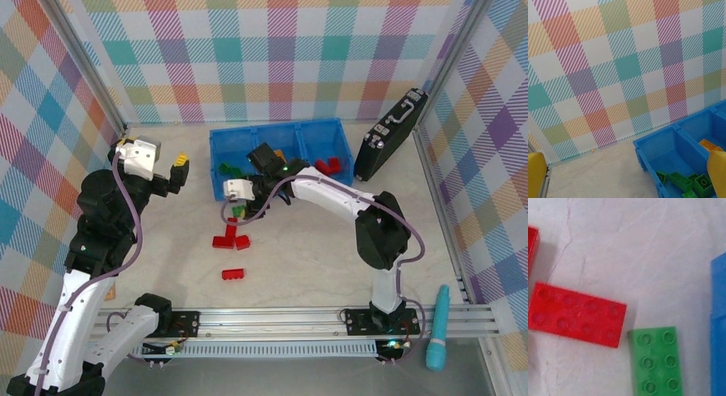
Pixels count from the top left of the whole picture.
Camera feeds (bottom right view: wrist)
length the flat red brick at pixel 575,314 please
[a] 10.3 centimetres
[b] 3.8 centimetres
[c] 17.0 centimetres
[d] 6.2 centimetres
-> d
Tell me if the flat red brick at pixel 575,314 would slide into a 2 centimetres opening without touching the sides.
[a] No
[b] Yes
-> a
